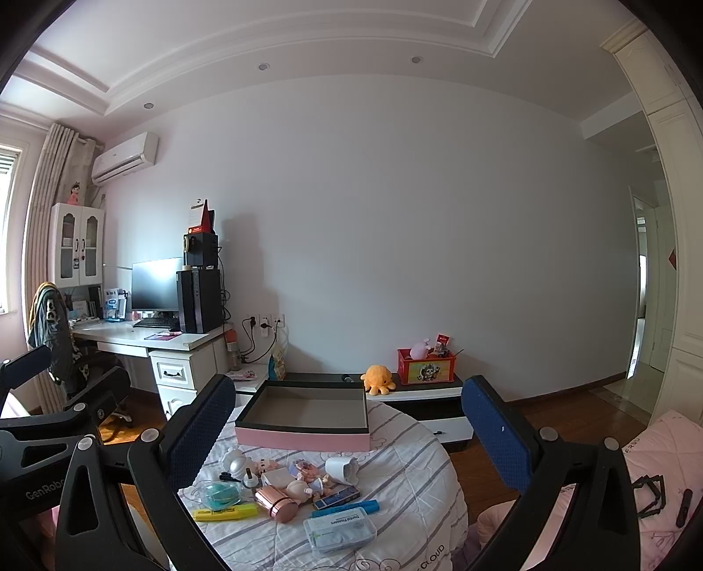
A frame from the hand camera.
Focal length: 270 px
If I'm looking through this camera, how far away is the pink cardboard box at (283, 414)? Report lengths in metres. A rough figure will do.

0.63m.

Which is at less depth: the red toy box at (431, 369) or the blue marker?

The blue marker.

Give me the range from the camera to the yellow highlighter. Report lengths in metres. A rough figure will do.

0.29m.

